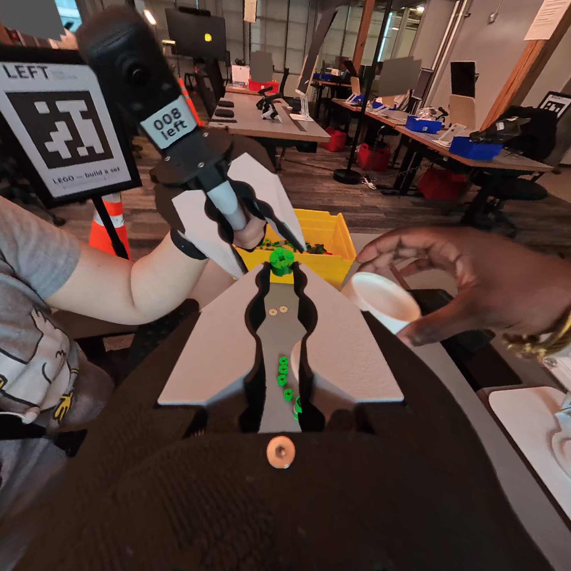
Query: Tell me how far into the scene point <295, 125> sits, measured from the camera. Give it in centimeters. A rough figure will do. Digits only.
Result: 166
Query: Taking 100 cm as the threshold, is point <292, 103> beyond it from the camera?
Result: yes
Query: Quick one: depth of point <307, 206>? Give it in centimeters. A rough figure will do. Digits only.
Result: 256
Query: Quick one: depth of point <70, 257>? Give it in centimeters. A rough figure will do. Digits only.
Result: 33
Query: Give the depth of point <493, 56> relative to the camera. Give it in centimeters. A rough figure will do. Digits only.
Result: 447
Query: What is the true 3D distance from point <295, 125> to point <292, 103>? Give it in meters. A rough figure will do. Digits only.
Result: 0.71
